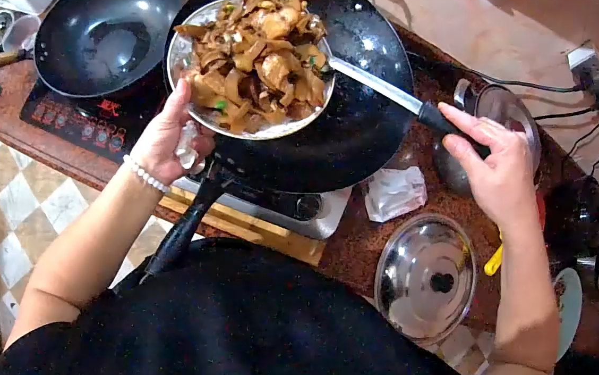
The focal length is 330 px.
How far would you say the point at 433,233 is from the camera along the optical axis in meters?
0.727

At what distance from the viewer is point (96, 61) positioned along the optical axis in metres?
0.572

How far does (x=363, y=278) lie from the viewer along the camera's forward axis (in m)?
0.665

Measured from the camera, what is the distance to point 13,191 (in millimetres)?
1095

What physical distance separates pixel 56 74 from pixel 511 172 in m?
0.819

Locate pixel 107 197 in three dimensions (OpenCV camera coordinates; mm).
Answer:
(-211, 12, 317)

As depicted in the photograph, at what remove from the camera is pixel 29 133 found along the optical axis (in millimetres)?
545

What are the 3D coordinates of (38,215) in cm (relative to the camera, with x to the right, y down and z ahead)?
(-116.2, 13.8, 112.5)

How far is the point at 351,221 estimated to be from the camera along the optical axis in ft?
2.242

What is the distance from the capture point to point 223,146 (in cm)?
46.2

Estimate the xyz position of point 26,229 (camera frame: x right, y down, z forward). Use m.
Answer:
(-1.243, 0.208, 1.110)

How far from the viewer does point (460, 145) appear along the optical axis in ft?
0.973

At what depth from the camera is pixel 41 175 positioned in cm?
118.6
